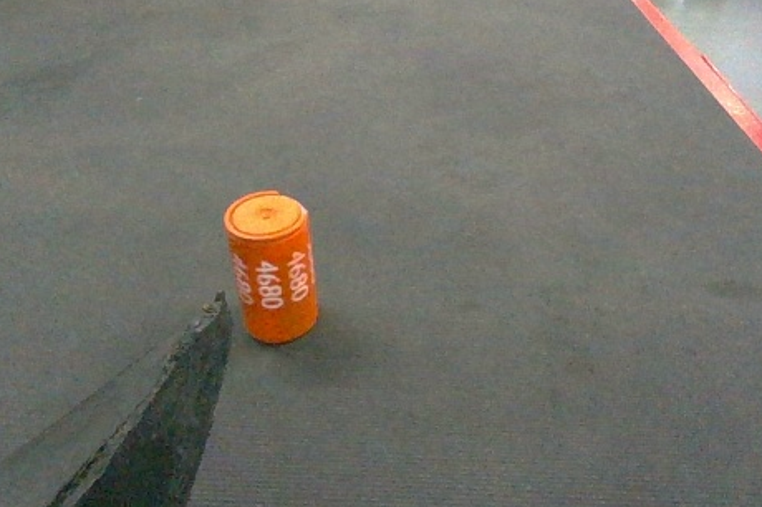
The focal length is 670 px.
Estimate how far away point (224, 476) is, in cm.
32.5
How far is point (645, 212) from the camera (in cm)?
53.2
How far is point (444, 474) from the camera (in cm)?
32.8
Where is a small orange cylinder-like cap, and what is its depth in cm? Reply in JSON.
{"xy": [269, 236], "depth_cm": 35.6}
